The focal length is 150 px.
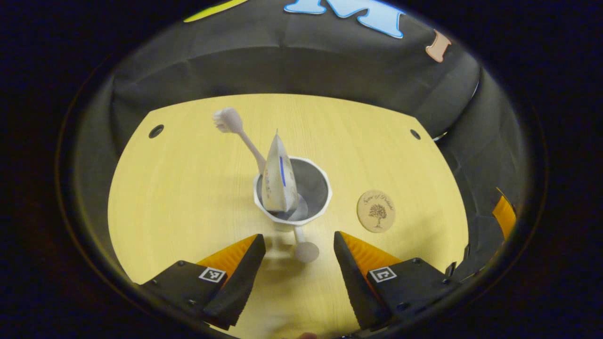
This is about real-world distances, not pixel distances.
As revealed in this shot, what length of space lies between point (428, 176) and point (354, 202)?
33.3cm

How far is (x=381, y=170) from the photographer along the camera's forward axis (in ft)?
1.11

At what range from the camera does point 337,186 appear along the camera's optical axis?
29.4cm

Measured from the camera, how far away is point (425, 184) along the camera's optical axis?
0.34 m

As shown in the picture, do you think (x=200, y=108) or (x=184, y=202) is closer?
(x=184, y=202)

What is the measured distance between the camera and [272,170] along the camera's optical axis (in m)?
0.10

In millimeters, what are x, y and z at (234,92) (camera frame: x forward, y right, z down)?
(418, -232, -313)

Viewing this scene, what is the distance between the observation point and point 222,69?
1.051ft

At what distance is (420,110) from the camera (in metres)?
0.51

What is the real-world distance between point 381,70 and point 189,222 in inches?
28.63

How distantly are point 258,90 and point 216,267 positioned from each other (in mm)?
536

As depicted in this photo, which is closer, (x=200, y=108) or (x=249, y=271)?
(x=249, y=271)

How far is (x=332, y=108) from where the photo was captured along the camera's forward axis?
1.465 feet

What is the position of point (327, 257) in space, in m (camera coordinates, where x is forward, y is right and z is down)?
(0.215, 0.044, 0.164)

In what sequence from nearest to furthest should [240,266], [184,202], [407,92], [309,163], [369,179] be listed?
[240,266]
[309,163]
[184,202]
[369,179]
[407,92]

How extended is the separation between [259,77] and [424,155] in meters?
0.66

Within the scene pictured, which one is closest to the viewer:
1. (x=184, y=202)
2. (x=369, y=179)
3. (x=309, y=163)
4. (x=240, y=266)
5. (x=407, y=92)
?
(x=240, y=266)

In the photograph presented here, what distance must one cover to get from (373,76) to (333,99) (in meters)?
0.19

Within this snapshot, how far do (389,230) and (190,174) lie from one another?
0.43 meters

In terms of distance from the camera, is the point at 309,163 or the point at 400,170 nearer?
the point at 309,163

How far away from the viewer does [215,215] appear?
0.22m

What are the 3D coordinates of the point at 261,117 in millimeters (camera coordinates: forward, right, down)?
(369, -107, -167)

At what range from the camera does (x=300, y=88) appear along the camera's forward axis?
0.44 m
